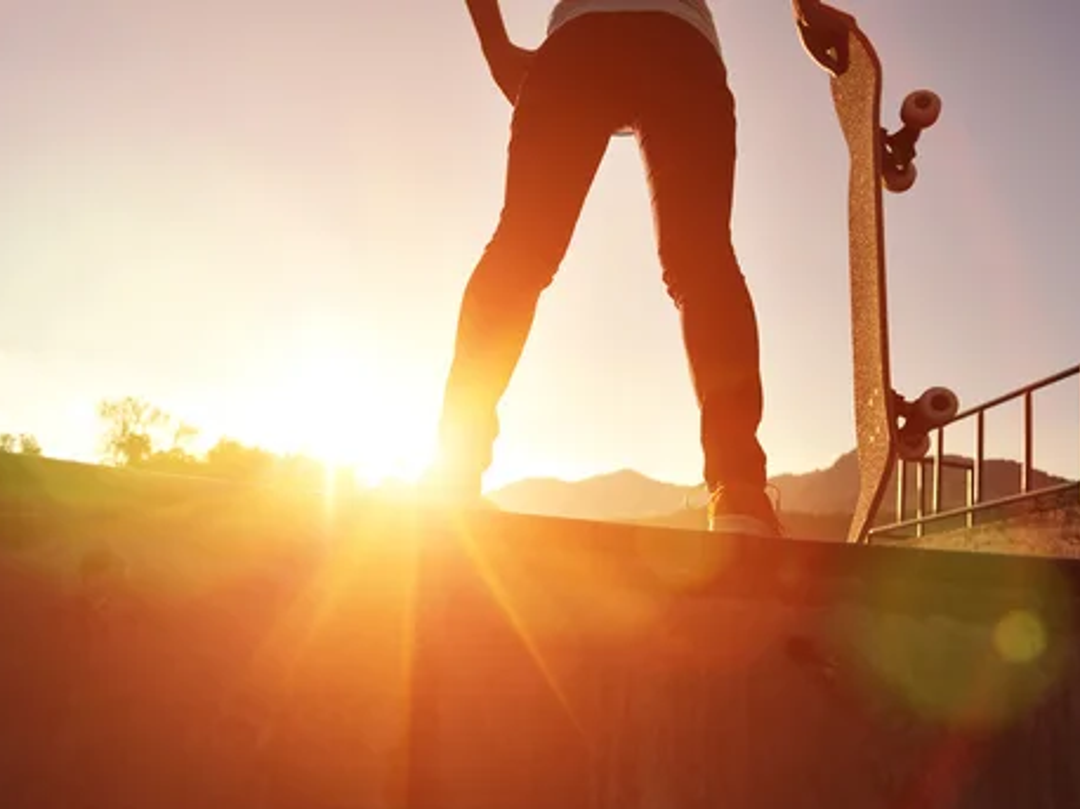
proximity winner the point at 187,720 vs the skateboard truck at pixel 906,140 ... point at 187,720
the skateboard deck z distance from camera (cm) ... 189.5
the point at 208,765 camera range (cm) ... 87.5
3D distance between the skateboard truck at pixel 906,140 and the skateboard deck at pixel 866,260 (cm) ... 20.0
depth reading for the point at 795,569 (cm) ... 100.3
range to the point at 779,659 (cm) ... 98.9
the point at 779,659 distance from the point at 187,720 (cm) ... 50.2
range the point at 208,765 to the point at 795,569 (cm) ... 52.5
